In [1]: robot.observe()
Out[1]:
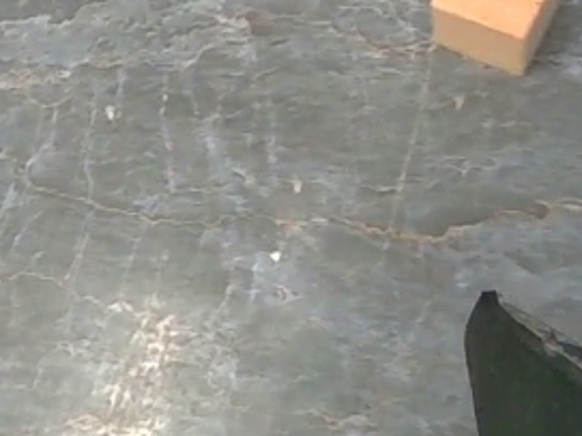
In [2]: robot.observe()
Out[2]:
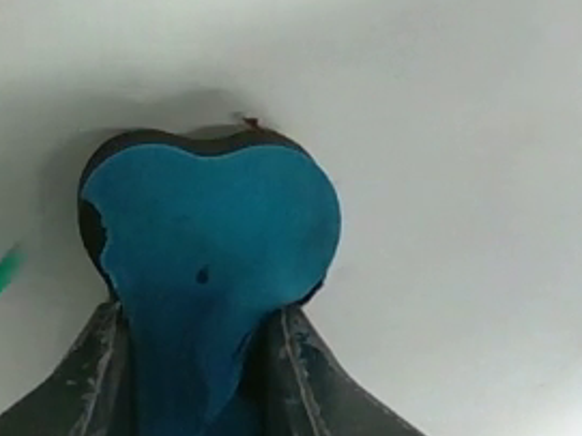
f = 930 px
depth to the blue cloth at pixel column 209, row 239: 13.2 cm.
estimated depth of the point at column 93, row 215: 13.3 cm.
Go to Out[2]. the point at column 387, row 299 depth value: 18.5 cm.
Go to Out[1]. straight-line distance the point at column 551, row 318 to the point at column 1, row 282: 18.1 cm.
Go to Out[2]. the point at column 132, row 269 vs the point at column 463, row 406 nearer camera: The point at column 132, row 269.
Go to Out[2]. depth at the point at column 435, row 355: 19.7 cm.
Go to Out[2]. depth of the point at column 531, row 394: 20.9 cm.
